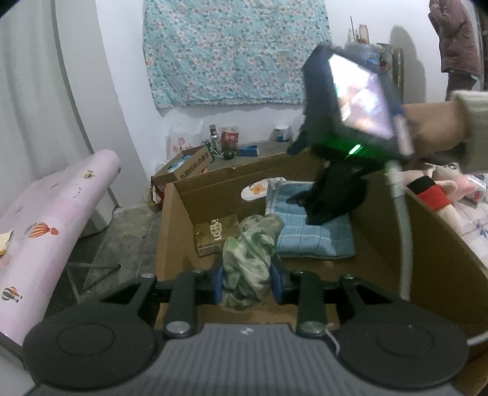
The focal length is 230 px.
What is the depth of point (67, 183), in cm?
55.6
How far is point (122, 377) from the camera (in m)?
0.036
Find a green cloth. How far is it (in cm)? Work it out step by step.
Pixel: (246, 256)
Endpoints: (222, 254), (270, 264)
Span in pixels = sqrt((270 - 222)^2 + (264 - 254)^2) = 49 px
Actual span ≈ 2.7 cm
Depth = focal length * actual span / span in pixels = 230 * 2.7 / 49 = 12.7 cm
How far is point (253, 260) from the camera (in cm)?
12.4
